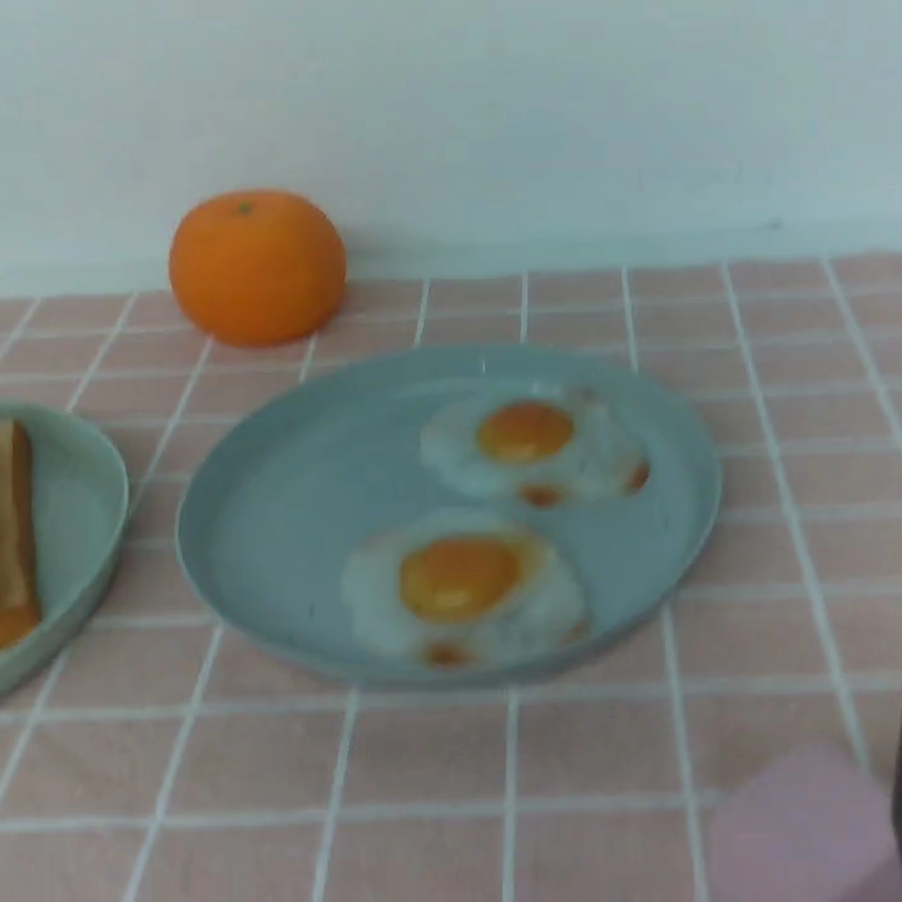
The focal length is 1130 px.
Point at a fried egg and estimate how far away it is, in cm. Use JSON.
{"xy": [459, 586], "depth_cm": 35.7}
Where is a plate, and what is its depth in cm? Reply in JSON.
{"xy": [313, 477], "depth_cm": 42.3}
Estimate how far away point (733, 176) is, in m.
0.531
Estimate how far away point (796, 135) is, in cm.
52.0
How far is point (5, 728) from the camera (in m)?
0.338
